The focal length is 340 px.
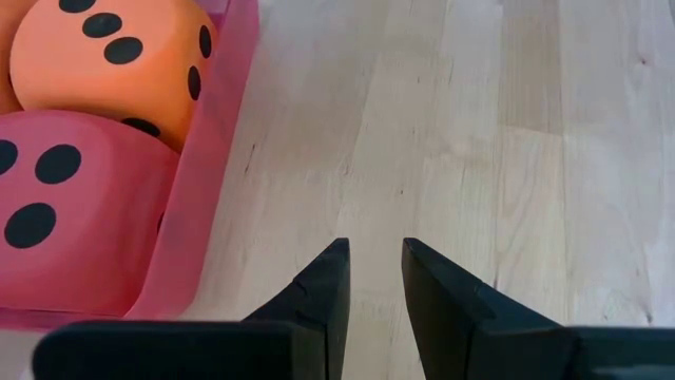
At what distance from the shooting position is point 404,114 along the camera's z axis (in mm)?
267

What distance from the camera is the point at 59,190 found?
144 millimetres

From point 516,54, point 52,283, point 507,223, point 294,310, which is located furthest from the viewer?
point 516,54

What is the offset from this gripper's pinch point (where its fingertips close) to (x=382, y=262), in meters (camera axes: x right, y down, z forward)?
(0.017, 0.026, 0.114)

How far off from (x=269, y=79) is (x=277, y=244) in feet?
0.437

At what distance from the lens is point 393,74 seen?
0.280 metres

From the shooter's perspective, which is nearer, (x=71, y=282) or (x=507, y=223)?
(x=71, y=282)

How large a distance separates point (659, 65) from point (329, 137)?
1.003ft

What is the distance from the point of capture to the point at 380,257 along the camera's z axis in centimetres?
22.4

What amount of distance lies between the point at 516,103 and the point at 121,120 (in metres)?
0.277

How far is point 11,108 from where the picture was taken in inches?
6.57

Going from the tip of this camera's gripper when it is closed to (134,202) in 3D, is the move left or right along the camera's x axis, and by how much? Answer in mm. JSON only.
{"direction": "left", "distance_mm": 98}

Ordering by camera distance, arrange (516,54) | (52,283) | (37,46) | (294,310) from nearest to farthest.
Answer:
(294,310), (52,283), (37,46), (516,54)

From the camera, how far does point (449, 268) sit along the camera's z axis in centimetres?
8.2

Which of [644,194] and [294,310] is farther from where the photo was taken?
[644,194]

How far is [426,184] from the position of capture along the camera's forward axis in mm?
246

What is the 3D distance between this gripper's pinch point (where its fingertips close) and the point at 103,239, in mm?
108

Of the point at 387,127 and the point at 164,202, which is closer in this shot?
the point at 164,202

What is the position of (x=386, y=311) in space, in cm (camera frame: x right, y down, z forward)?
(2.9, 7.4, 21.2)

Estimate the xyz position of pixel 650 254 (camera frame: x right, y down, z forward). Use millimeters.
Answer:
(217, 43, 237)

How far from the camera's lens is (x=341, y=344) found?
78 mm

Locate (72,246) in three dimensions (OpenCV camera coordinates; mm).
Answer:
(-107, 21, 134)

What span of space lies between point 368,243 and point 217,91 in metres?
0.133

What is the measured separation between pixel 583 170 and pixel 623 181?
0.102 feet

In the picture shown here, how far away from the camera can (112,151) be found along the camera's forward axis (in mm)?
152

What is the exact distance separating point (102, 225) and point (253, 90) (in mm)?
162

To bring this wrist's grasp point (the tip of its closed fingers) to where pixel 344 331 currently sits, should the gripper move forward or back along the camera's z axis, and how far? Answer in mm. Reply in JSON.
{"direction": "back", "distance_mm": 24}
